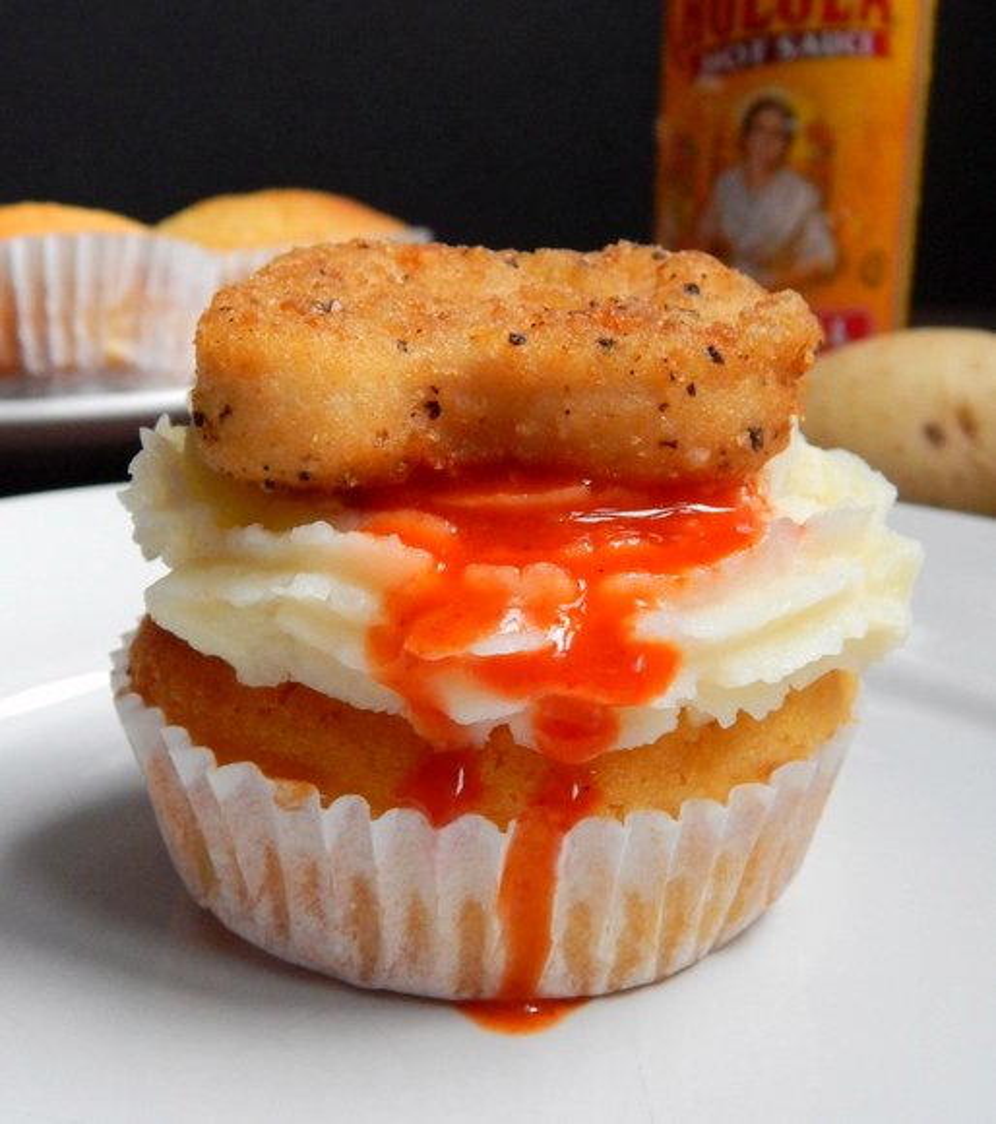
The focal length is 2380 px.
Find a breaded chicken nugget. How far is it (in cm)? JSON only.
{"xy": [497, 365], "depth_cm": 22.1}
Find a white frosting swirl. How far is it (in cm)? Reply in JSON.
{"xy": [345, 582], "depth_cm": 21.7}
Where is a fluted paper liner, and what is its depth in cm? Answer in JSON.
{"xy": [452, 874], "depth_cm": 22.3}
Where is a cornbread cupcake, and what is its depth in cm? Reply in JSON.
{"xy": [498, 615], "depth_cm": 21.4}
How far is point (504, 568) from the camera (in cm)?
21.6
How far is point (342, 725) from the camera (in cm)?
22.3
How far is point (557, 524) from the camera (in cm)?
22.2
